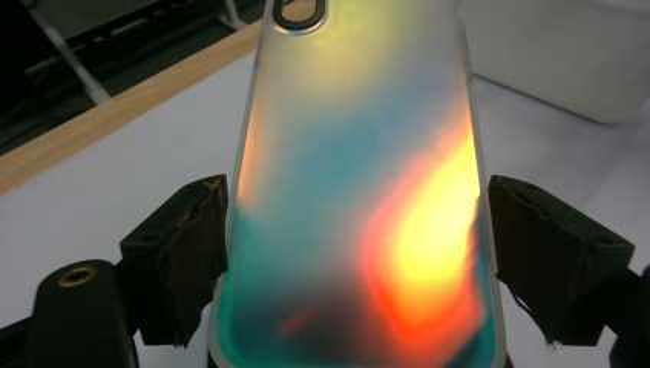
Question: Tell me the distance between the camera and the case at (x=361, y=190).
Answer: Around 10.0 cm.

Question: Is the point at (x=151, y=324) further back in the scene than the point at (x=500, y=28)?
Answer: No.

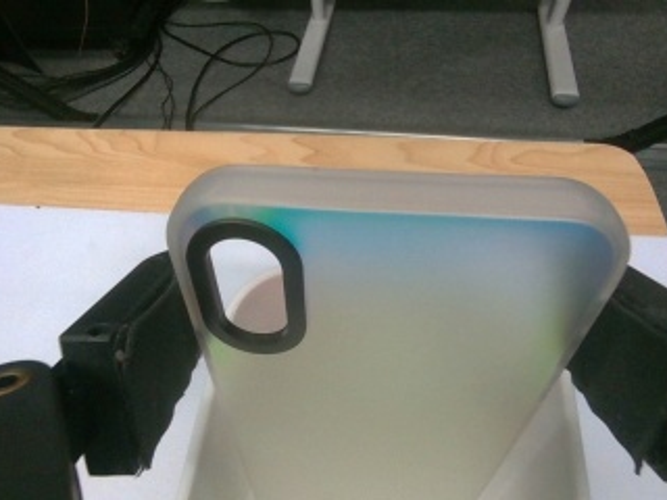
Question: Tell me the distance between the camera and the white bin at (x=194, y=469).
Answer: Around 9.5 cm.

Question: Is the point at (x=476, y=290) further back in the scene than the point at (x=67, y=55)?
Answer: No.

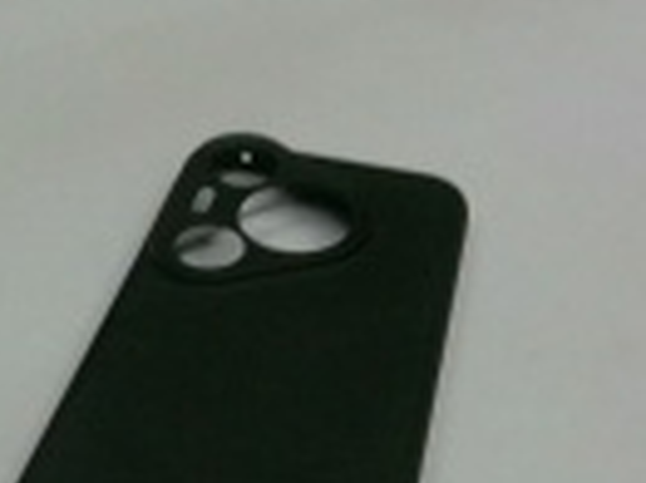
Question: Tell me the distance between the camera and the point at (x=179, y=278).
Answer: Around 25.7 cm.

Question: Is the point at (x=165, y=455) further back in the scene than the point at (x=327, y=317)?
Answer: No.

